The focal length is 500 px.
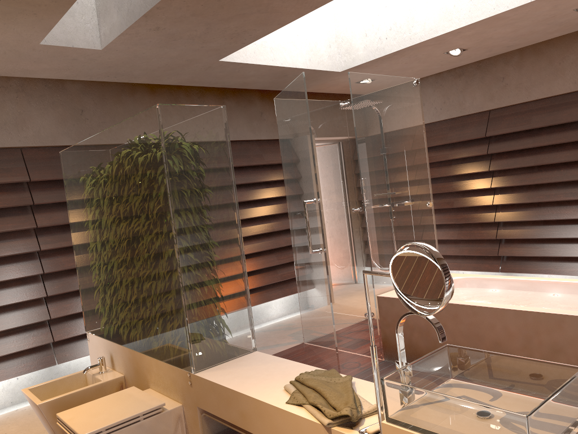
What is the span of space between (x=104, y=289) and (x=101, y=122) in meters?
2.10

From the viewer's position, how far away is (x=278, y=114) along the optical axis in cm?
434

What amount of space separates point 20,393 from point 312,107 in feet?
11.5

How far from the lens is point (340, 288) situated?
4.84 metres

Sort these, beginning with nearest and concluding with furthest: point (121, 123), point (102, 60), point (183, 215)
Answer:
point (183, 215)
point (121, 123)
point (102, 60)

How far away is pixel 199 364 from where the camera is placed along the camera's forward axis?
2.24 m

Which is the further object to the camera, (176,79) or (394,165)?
(176,79)

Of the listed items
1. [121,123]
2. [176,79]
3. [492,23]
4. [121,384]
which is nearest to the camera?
[121,123]

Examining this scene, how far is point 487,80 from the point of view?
549 cm

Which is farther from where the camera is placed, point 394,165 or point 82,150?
point 394,165

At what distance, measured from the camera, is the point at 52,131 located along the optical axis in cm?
424

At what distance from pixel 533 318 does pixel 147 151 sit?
7.70ft

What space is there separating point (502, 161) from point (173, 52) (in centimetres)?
367

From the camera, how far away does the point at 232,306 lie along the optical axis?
237 centimetres

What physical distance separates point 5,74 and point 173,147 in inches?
93.6

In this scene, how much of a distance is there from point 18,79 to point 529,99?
15.8 feet

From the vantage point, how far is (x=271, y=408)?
5.93 ft

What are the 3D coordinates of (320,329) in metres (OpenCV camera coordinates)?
(0.25, 0.90, 3.98)

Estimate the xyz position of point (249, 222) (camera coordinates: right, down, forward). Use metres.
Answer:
(-0.43, 0.07, 5.51)

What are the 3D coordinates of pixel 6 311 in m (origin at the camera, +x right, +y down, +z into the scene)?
(-2.23, 0.74, 3.96)

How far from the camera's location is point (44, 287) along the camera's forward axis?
13.5 ft

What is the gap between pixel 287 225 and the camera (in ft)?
19.0

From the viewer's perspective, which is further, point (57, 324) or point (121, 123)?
point (57, 324)
